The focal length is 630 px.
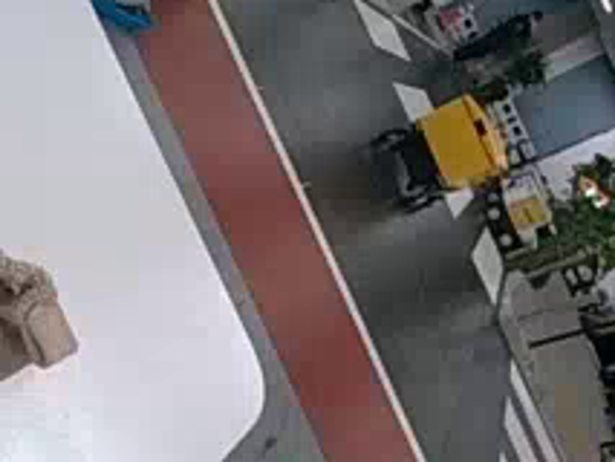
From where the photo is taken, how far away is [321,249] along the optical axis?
299.1cm

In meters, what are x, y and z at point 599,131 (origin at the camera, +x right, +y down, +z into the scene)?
(6.048, -2.077, 14.502)

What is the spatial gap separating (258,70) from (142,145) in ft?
9.440

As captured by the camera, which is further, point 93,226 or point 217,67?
point 217,67

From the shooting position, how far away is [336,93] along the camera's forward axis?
173.67 inches

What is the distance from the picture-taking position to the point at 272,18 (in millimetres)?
3807

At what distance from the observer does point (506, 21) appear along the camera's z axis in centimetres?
1417.7

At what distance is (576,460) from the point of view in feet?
21.930

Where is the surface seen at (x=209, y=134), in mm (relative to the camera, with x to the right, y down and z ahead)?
(-383, -370, 2399)

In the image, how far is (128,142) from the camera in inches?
15.64

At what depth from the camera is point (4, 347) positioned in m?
0.246

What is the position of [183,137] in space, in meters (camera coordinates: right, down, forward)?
(-0.443, -0.331, 2.193)

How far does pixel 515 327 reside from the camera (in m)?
6.498

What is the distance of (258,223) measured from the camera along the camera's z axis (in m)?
2.466

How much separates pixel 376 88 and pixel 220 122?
3.460 m

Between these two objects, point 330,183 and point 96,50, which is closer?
point 96,50

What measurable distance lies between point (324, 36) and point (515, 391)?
3.417m

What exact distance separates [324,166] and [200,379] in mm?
3202

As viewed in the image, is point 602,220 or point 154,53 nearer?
point 154,53

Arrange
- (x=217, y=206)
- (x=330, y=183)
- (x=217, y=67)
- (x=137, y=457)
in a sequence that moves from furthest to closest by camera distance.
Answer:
(x=330, y=183) → (x=217, y=67) → (x=217, y=206) → (x=137, y=457)

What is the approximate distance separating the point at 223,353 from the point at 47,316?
0.162 metres

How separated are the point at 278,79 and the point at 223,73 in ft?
2.214

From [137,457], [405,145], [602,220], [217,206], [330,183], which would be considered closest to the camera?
[137,457]
